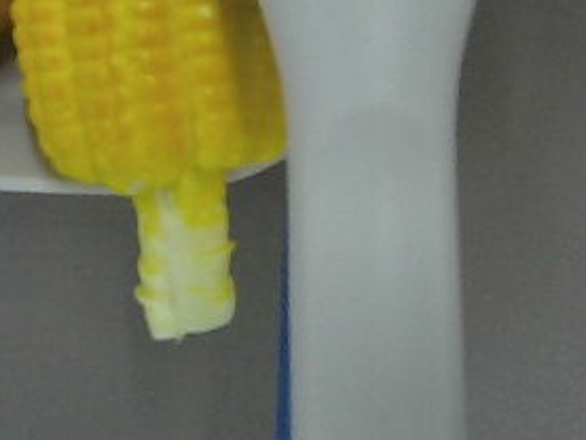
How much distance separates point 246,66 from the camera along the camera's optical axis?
0.517 feet

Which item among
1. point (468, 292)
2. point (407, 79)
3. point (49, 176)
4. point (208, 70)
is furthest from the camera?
point (468, 292)

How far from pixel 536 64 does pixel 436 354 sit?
100 millimetres

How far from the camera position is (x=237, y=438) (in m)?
0.253

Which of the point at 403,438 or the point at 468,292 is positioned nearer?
the point at 403,438

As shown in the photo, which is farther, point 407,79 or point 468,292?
point 468,292

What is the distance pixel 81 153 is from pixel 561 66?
0.104m

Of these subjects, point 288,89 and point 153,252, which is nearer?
point 288,89

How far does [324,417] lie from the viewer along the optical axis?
128 mm

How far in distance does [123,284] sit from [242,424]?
46 millimetres

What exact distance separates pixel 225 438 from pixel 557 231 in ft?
0.323

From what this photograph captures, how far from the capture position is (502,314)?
229mm

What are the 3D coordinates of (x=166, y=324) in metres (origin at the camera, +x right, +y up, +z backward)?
(-0.023, -0.019, -0.178)

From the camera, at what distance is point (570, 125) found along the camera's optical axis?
0.688ft

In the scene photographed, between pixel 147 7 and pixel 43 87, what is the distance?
0.077 ft

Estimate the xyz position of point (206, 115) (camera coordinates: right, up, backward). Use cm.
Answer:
(-1.4, 1.7, -15.7)

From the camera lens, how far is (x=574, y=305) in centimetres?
22.5

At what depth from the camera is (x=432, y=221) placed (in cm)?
12.5

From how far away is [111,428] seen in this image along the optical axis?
258 millimetres

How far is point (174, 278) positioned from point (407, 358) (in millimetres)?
61

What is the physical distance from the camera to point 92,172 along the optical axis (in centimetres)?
16.5

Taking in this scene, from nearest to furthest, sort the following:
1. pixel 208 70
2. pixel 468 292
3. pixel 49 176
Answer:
pixel 208 70, pixel 49 176, pixel 468 292

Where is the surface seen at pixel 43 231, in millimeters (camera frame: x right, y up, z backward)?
(-61, -3, -241)
